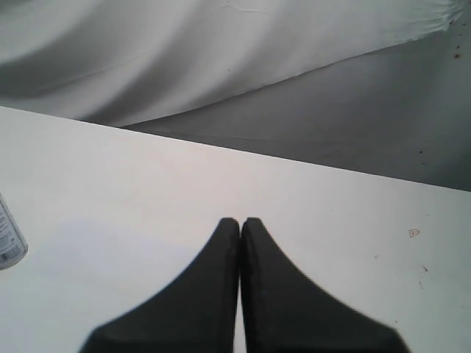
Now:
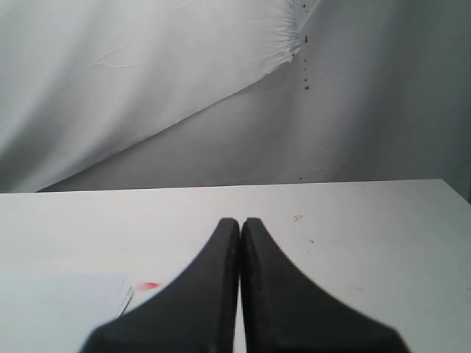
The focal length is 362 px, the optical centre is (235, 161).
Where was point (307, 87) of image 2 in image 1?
[457, 56]
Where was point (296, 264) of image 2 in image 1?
[404, 294]
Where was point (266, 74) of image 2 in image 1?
[411, 37]
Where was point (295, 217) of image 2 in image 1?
[411, 230]
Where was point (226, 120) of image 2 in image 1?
[351, 80]
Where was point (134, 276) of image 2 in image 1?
hidden
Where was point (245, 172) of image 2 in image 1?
[359, 135]
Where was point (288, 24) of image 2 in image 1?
out of view
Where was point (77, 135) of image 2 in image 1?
[199, 74]
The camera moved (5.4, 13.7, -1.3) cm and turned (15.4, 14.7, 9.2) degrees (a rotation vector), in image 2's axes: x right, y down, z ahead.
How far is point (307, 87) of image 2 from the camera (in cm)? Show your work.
In image 1: (457, 56)
Lens distortion: small
Corrected for the turn = (457, 56) rotated by (-15.4, -14.7, -9.2) degrees = (329, 140)
Parallax in y = 140 - 87 = 53 px
Pixels from centre = 140 - 161 = -21 px
Depth = (focal length × move down - pixels from centre × move ahead) / parallax = (362 × 13.7 - (-21) × (-1.3)) / 53 = (4959.4 - 27.3) / 53 = 4932.1 / 53 = 93.1 cm
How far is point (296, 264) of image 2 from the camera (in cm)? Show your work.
In image 1: (404, 294)
Lens distortion: small
Corrected for the turn = (404, 294) rotated by (-15.4, -14.7, -9.2) degrees = (342, 375)
Parallax in y = 375 - 264 = 111 px
Pixels from centre = 375 - 161 = 214 px
Depth = (focal length × move down - pixels from centre × move ahead) / parallax = (362 × 13.7 - 214 × (-1.3)) / 111 = (4959.4 - (-278.2)) / 111 = 5237.6 / 111 = 47.2 cm
